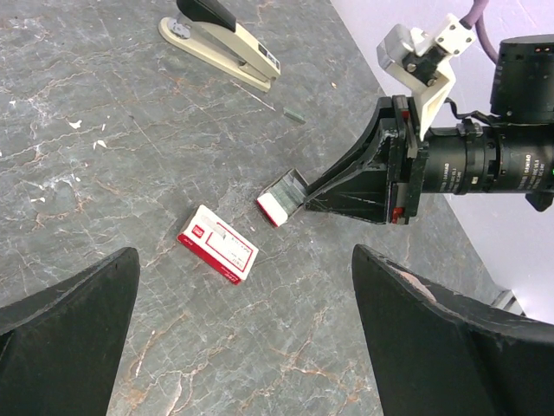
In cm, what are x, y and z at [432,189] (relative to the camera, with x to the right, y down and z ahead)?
(13.1, -1.6, 32.8)

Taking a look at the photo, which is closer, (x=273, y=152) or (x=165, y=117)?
(x=165, y=117)

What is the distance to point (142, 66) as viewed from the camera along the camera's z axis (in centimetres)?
37.3

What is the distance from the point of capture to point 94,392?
0.333 ft

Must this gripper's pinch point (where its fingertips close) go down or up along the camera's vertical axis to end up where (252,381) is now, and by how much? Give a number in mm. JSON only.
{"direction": "down", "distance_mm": 121}

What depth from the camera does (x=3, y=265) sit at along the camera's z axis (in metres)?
0.223

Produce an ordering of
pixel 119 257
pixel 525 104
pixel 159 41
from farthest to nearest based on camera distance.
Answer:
pixel 159 41, pixel 525 104, pixel 119 257

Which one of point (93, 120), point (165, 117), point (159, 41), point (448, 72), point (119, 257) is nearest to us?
point (119, 257)

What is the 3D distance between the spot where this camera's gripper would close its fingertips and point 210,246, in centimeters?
16.9

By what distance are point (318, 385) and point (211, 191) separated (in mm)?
204

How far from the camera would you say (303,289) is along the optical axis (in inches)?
14.90

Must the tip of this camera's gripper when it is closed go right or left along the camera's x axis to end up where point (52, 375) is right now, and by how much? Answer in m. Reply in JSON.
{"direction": "left", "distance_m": 0.037}

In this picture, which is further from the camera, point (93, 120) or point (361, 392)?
point (361, 392)

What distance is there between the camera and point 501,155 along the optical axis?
0.303m

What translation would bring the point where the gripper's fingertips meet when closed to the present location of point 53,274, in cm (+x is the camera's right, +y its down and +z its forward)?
(-13.7, 2.6, 9.1)

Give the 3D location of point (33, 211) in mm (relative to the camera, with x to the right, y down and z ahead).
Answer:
(-171, 2, 249)

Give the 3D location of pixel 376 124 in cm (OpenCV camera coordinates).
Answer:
(8.4, -7.2, 32.8)

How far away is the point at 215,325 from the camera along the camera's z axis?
0.300 metres

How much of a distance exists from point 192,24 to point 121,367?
37.9 centimetres

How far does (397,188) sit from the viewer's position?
324 millimetres

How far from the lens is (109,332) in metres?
0.112

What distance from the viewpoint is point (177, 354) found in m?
0.270

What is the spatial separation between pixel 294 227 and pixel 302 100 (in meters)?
0.218

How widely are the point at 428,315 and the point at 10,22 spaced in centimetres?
38.1

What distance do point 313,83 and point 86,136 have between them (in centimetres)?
37.9

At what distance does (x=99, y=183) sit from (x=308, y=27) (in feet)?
1.691

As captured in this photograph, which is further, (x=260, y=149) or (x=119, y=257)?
(x=260, y=149)
